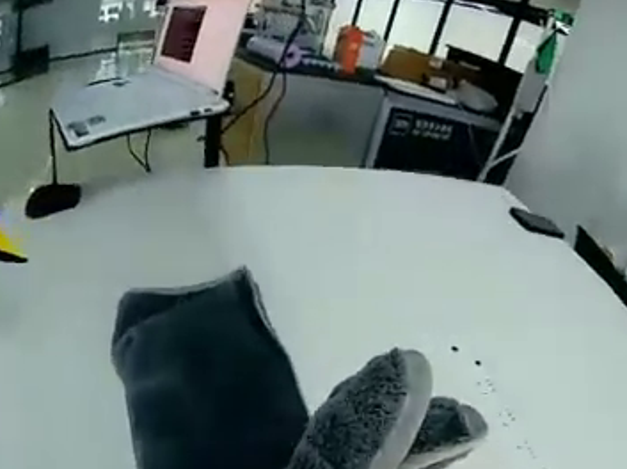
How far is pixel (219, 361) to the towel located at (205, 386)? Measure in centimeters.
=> It's about 2.8 cm.
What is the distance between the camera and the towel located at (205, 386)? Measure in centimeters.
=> The towel located at (205, 386) sits about 27.3 cm away.
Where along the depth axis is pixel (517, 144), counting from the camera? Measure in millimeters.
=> Pixel (517, 144) sits about 2365 mm away.
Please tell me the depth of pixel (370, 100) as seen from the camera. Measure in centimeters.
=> The depth is 201.8 cm.
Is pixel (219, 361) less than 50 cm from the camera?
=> yes
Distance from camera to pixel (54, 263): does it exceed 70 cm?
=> no
